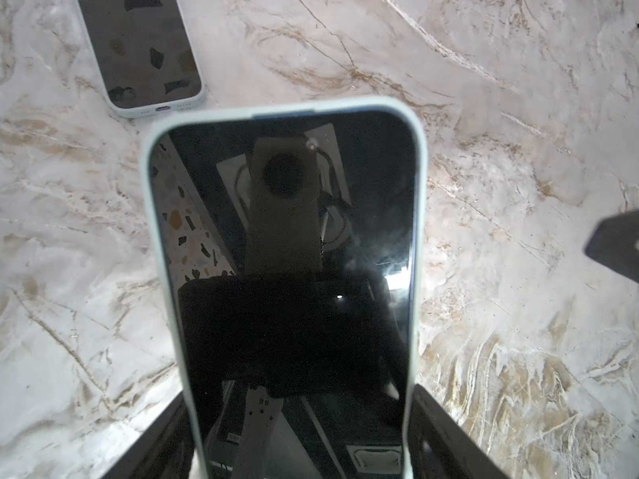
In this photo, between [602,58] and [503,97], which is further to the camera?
[602,58]

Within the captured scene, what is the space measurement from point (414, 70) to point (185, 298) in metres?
0.321

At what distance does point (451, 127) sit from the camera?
306 millimetres

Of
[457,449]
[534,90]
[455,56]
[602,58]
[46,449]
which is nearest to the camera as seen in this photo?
[457,449]

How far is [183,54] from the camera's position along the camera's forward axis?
8.46 inches

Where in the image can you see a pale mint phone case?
(419, 208)

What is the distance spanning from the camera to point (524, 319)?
30.6cm

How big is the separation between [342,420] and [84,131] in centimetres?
25.3

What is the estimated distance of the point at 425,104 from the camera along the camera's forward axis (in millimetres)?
299

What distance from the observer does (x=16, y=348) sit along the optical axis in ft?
0.538

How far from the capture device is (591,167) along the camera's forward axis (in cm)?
36.8

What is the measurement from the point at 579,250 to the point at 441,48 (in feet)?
0.892

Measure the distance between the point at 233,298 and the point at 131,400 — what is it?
0.182m

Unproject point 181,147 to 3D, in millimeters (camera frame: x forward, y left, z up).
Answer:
(66, 35, 22)

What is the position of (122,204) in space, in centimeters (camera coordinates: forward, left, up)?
(19.6, 15.2, 2.5)

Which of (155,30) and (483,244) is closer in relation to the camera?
(155,30)

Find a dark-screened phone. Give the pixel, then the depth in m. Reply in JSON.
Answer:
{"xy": [284, 248], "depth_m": 0.075}

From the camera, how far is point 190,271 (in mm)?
72

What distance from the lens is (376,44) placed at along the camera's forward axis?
0.948 feet
